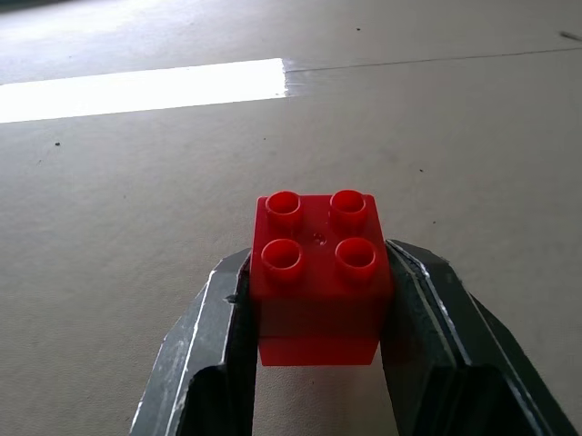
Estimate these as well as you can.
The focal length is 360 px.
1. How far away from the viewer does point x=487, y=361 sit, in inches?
2.2 in
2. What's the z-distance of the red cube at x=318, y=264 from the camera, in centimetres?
7.7 cm
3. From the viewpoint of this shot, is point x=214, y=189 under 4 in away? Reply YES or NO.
NO
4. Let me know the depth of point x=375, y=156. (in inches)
6.4 in
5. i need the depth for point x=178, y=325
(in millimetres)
67 mm
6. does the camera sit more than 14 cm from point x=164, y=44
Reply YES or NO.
YES
